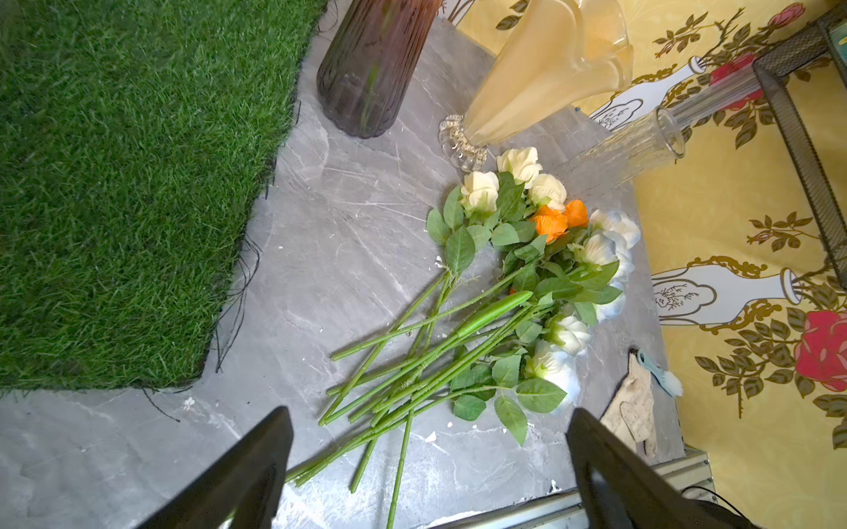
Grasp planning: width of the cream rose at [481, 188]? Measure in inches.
Around 2 inches
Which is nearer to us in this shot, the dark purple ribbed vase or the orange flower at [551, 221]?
The dark purple ribbed vase
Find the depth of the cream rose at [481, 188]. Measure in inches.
Around 16 inches
